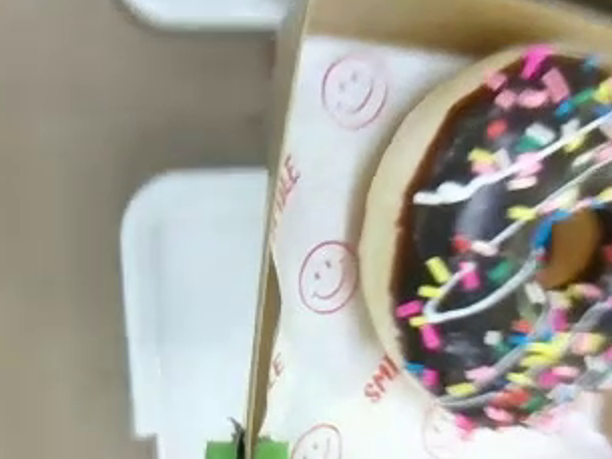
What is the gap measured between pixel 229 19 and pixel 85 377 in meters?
0.276

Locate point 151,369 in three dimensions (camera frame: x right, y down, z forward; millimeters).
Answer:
(-106, 96, 484)

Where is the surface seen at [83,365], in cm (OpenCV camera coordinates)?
(-15.7, 9.6, 49.0)

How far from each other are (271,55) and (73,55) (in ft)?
0.486

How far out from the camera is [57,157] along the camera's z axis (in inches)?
19.00

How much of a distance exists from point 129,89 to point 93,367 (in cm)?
20.1

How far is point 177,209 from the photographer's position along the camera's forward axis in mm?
494

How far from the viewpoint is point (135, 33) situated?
502mm

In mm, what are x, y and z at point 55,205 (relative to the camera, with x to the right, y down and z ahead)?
(-173, -18, 482)

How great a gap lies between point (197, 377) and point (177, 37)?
24.9 centimetres

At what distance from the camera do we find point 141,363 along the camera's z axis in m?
0.480

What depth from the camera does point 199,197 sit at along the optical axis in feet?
1.629

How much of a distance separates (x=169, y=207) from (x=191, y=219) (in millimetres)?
21

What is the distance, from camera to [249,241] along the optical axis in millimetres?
525

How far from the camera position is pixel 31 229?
47.6 centimetres

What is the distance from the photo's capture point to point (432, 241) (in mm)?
175

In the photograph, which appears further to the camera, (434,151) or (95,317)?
(95,317)

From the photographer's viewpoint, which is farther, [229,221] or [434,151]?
[229,221]

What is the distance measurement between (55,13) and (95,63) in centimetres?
4.7

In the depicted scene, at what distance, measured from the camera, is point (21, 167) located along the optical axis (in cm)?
47.3
